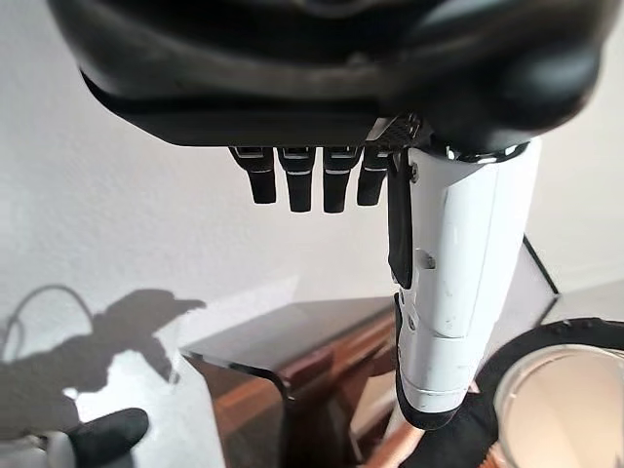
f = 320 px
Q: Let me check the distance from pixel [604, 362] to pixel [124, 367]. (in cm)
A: 79.2 centimeters
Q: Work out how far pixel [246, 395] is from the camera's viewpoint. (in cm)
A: 63.7 centimeters
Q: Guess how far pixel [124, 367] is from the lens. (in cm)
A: 54.5 centimeters
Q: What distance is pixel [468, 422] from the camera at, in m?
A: 0.398 meters
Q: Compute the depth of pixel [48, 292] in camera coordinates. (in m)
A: 0.521 meters
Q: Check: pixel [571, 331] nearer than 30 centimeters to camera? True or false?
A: False
